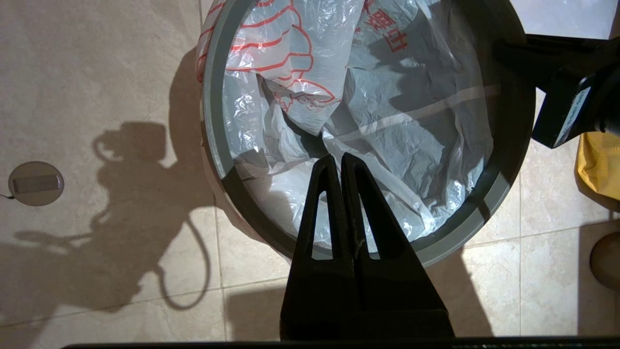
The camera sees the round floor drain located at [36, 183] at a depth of 433 millimetres.
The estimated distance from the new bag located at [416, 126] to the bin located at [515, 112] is 77 millimetres.
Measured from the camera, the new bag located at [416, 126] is 286 millimetres away.
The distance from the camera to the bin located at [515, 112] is 254 millimetres.
